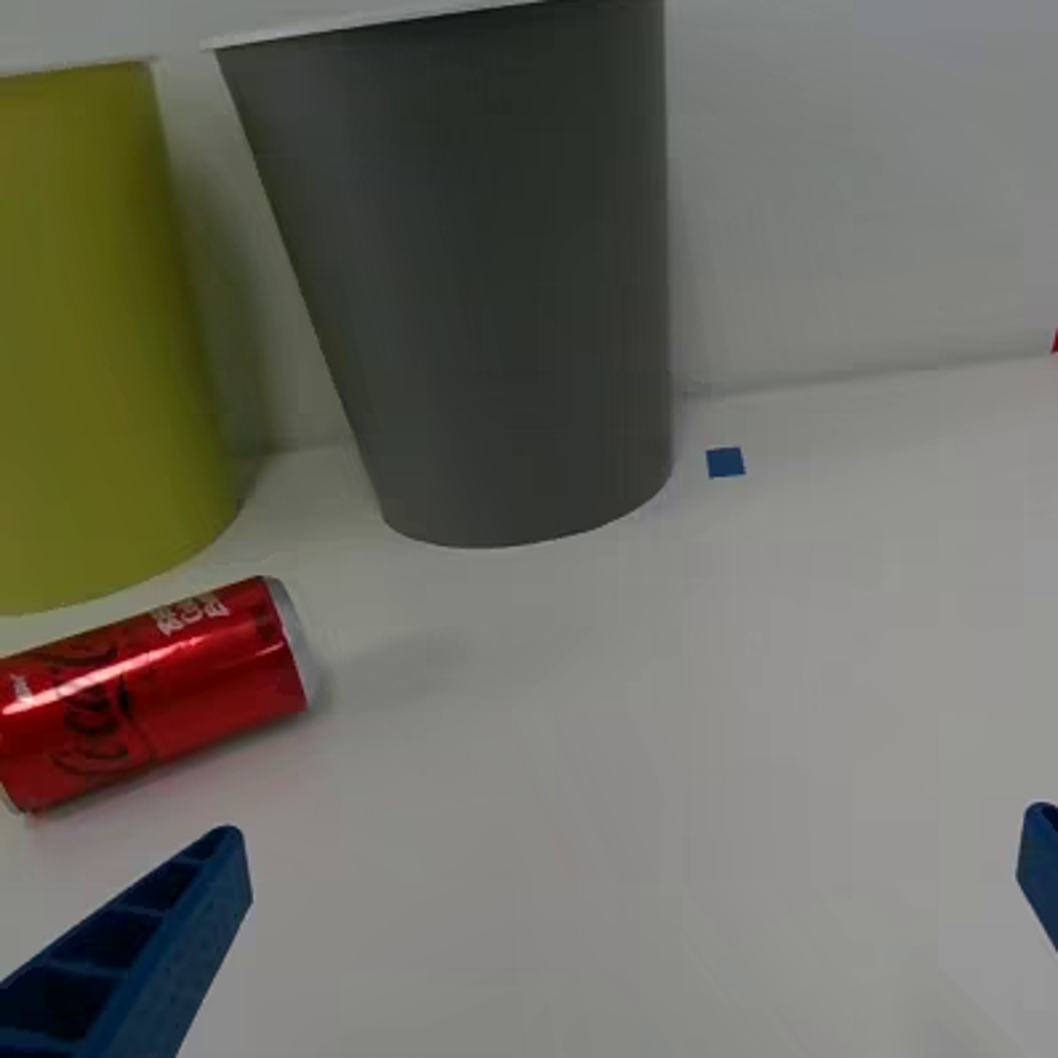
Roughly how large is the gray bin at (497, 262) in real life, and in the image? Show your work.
Real size ~ 22.5 cm
Opposite edges: (437, 14), (501, 544)
Size in pixels = sqrt((501 - 437)**2 + (544 - 14)**2) = 534 px
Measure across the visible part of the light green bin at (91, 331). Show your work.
Real size ~ 23.6 cm
Opposite edges: (118, 65), (118, 590)
Size in pixels = 590 - 65 = 525 px
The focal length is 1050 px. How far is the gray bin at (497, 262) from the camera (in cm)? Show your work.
Depth = focal length * real size / size in pixels = 1050 * 22.5 / 534 = 44.2 cm
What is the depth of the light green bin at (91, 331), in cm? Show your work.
Depth = focal length * real size / size in pixels = 1050 * 23.6 / 525 = 47.2 cm
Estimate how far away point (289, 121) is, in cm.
40.6
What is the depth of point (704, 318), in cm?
62.5
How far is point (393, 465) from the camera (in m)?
0.494
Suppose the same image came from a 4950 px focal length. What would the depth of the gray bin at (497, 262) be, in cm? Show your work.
Depth = focal length * real size / size in pixels = 4950 * 22.5 / 534 = 208.6 cm
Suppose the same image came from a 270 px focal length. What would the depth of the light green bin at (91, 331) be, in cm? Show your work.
Depth = focal length * real size / size in pixels = 270 * 23.6 / 525 = 12.1 cm
